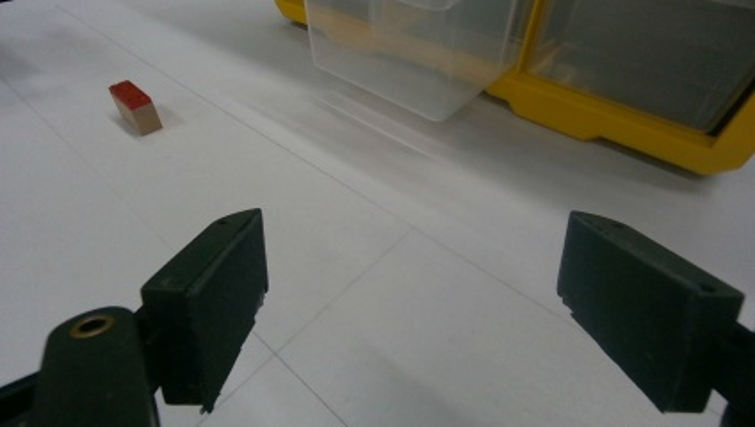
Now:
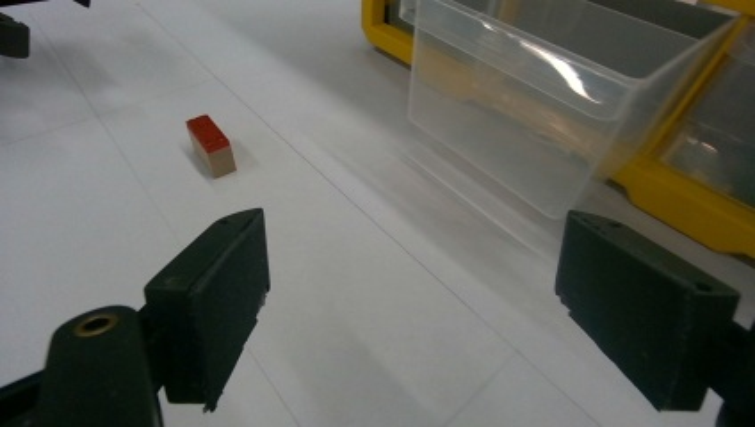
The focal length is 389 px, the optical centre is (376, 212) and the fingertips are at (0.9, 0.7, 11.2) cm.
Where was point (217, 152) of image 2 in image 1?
[140, 108]
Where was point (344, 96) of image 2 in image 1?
[262, 63]
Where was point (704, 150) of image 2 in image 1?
[560, 58]
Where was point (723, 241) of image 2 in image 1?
[586, 129]
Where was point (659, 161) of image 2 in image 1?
[528, 72]
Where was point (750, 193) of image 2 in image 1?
[599, 87]
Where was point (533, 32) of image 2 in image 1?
out of view
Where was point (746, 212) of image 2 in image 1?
[598, 103]
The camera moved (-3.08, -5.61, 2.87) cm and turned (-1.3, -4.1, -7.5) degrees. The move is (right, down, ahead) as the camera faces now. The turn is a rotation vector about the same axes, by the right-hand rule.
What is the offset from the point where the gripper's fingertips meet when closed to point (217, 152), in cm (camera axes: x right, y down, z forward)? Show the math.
Match in image 1: (140, 108)
Lens distortion: small
With the camera's turn undone = (140, 108) rotated by (1.3, 4.1, 7.5) degrees = (190, 75)
Shift in y = 75 - 152 = -77 px
Pixels from centre = 75 - 212 = -137 px
Depth = (focal length * move down - pixels from centre * move ahead) / shift = (389 * (-5.61) - (-137) * 2.87) / (-77) = (-2182.29 - (-393.19)) / (-77) = -1789.1 / (-77) = 23.2 cm
Right of the camera: about -9.6 cm
Down from the camera: about -3.7 cm
Offset = (right, down, depth) - fingertips = (-9.6, -3.7, 23.2) - (0.9, 0.7, 11.2) = (-10.5, -4.4, 12.0) cm
Between the fingers? no
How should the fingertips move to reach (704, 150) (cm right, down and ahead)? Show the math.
Match in image 1: (560, 58)
Lens distortion: small
With the camera's turn undone = (560, 58) rotated by (1.3, 4.1, 7.5) degrees = (617, 70)
Shift in x = 617 - 704 = -87 px
Pixels from centre = 617 - 376 = 241 px
Depth = (focal length * move right - pixels from centre * move ahead) / shift = (389 * (-3.08) - 241 * 2.87) / (-87) = (-1198.12 - 691.67) / (-87) = -1889.79 / (-87) = 21.7 cm
Right of the camera: about 18.5 cm
Down from the camera: about -3.5 cm
Offset = (right, down, depth) - fingertips = (18.5, -3.5, 21.7) - (0.9, 0.7, 11.2) = (17.6, -4.2, 10.5) cm
Between the fingers? no
